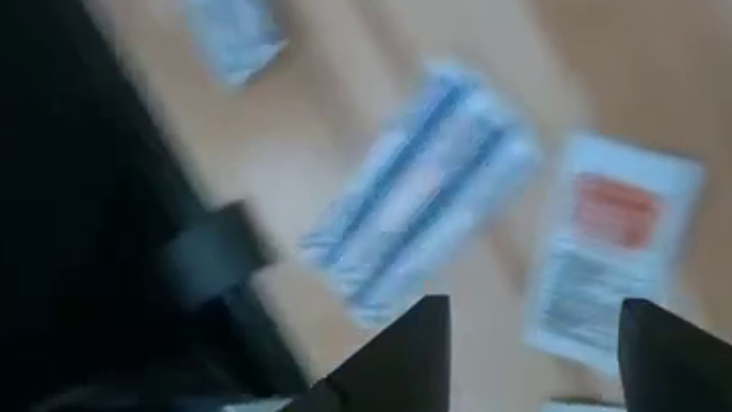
Q: Give an estimate of the distance between point (x=704, y=258) and point (x=305, y=303).
a: 7.1 centimetres
b: 13.4 centimetres
A: b
Q: Compare the depth of point (x=704, y=258) and point (x=438, y=80); which is closer to the camera?
a: point (x=704, y=258)
b: point (x=438, y=80)
A: a
Q: Length of the straight line joining point (x=507, y=98) and point (x=714, y=175)?
a: 5.2 centimetres
b: 3.5 centimetres
A: a
Q: i need the depth for point (x=65, y=27)
a: 11.8 centimetres
b: 40.3 centimetres
c: 17.8 centimetres
d: 26.7 centimetres
A: d
Q: Find the depth of point (x=503, y=143).
a: 16.4 centimetres
b: 26.1 centimetres
A: a
Q: Is point (x=714, y=175) less than 20 centimetres away from where the picture was taken?
a: No
b: Yes
A: b
Q: How far does point (x=507, y=98) lie from the point of view of this shot?
a: 26.3 centimetres
b: 16.0 centimetres
A: b
